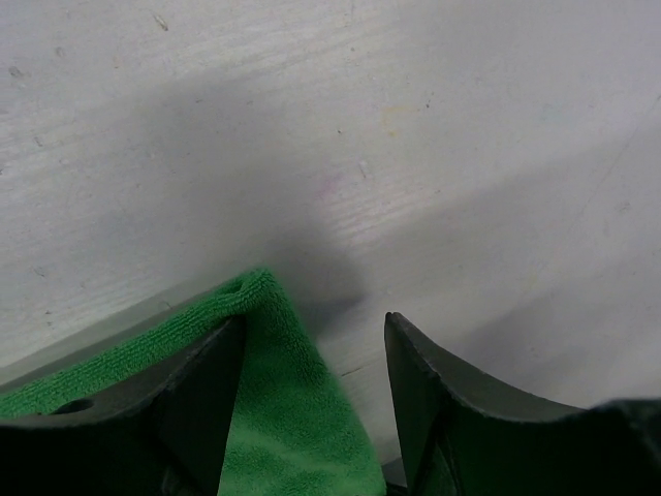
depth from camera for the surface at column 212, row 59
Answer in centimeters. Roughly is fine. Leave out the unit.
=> 13
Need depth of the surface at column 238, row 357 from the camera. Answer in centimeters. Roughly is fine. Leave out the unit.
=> 14
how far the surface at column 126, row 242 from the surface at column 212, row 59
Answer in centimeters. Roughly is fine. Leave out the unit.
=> 7
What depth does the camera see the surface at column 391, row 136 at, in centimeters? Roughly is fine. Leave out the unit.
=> 15
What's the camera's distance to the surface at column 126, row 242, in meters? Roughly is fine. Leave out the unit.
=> 0.14
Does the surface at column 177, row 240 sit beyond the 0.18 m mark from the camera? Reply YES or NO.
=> NO
